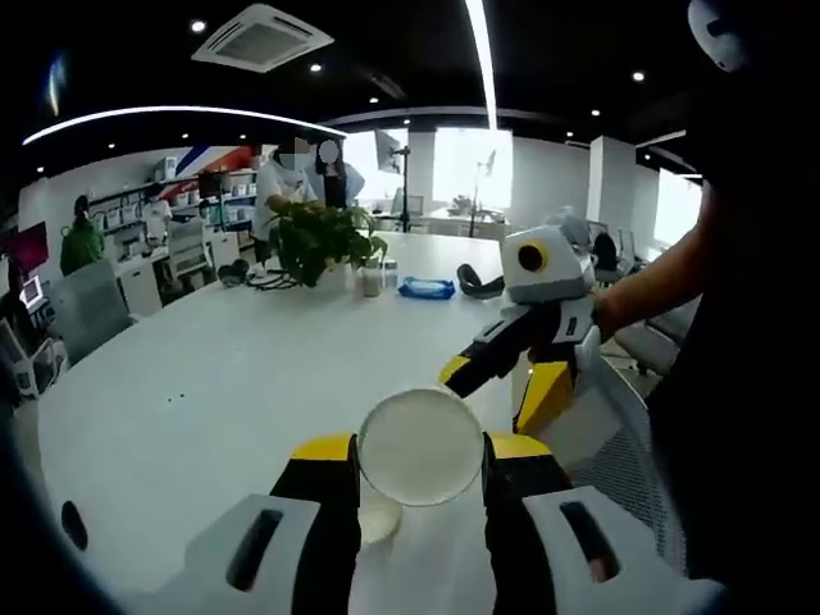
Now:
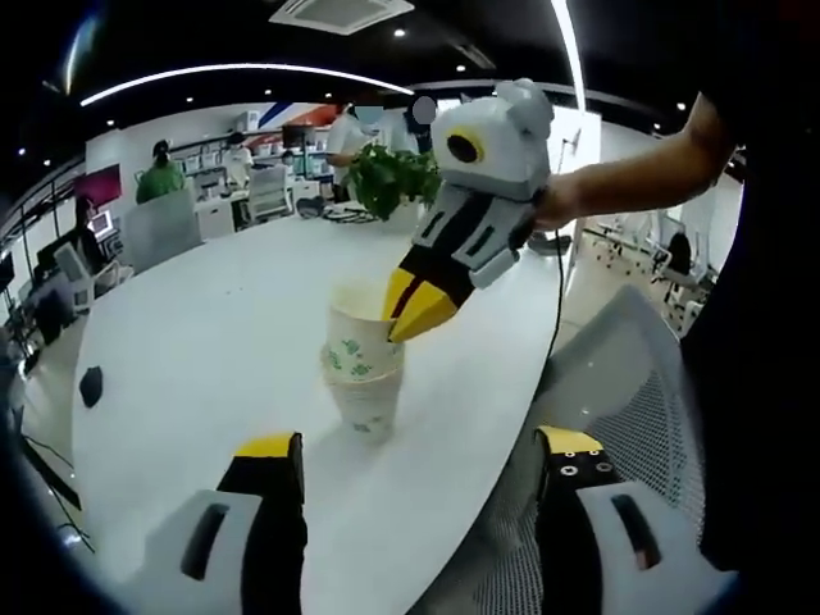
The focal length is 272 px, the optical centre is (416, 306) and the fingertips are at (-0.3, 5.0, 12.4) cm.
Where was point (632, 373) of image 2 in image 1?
[603, 430]
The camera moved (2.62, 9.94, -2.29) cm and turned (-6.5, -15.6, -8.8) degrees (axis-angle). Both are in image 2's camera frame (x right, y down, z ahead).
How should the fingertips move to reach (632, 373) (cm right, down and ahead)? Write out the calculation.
Match in image 1: (603, 430)
Lens distortion: too large to triangulate
Depth ~ 22.6 cm
Right of the camera ~ 24.1 cm
Down from the camera ~ 7.5 cm
Offset = (right, down, depth) - fingertips = (24.1, 7.5, 22.6) - (-0.3, 5.0, 12.4) = (24.4, 2.5, 10.2) cm
Would closing now pinch that exact spot? no
